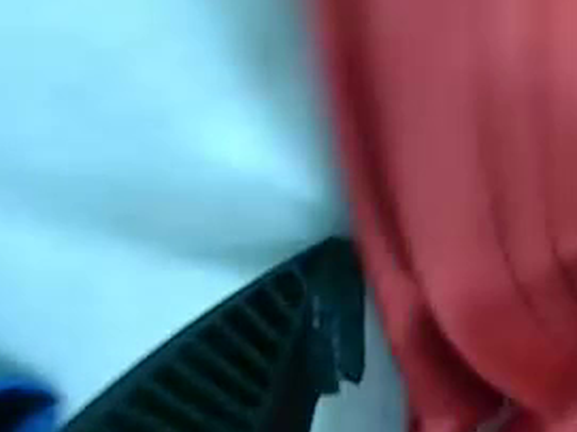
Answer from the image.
Prompt: Camera-to-spot at pixel (299, 224) range in inches? No need to be exact. Format: JSON
Response: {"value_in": 5}

Prompt: Tell me if the spot at pixel (220, 318) is farther away than the spot at pixel (343, 413). Format: JSON
Response: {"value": false}

Prompt: How far back from the lens is the spot at pixel (339, 288) in inches? No need to be exact. Format: JSON
Response: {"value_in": 5}

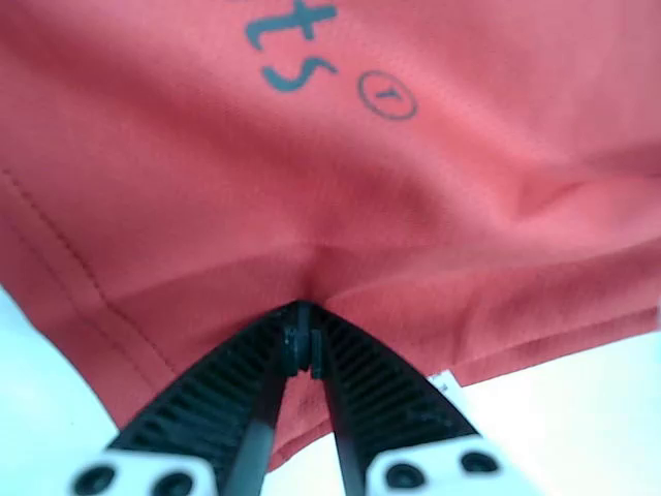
Prompt: Camera-to-spot at pixel (155, 445) range in inches? No need to be exact. Format: JSON
Response: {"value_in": 3}

Prompt: Tell me if the tiny white tag at pixel (445, 379) is farther away than the spot at pixel (259, 215). Format: JSON
Response: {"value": true}

Prompt: How far back from the lens is the fabric at pixel (311, 156) in inches? No need to be exact. Format: JSON
Response: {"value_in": 5}

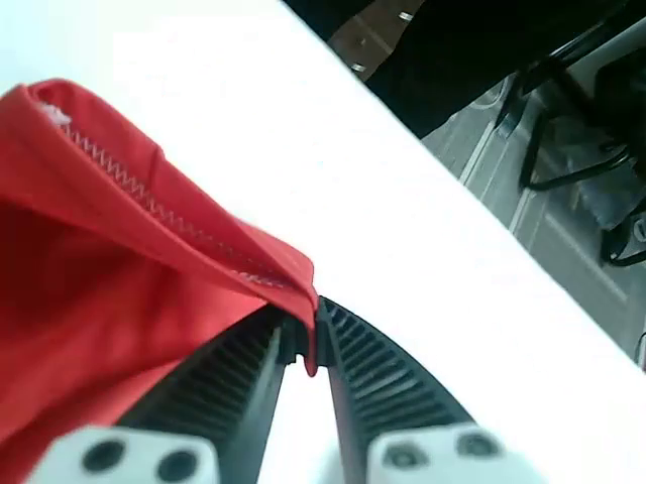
Prompt: Camera-to-spot at pixel (100, 67) range in inches? No need to be exact. Format: JSON
Response: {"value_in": 8}

Prompt: Tell me if the spot at pixel (445, 343) is farther away than the spot at pixel (107, 449). Format: JSON
Response: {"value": true}

Prompt: How far back from the lens is the spot at pixel (113, 453) in inches? No need to be exact. Format: JSON
Response: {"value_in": 3}

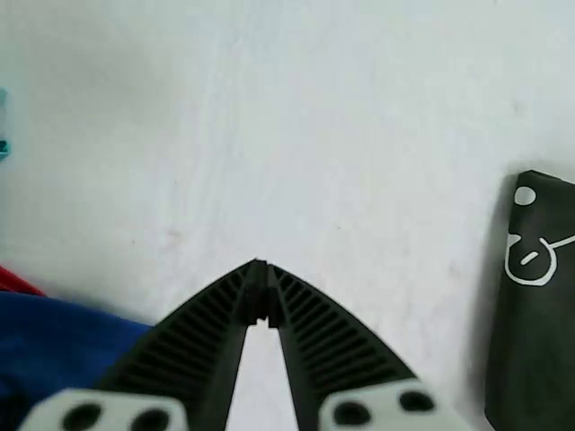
Prompt: Camera-to-spot at pixel (41, 103) range in inches? No need to be exact. Format: JSON
Response: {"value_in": 8}

Prompt: How far back from the lens is the blue shirt at pixel (55, 349) in inches? No need to be exact. Format: JSON
Response: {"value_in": 9}

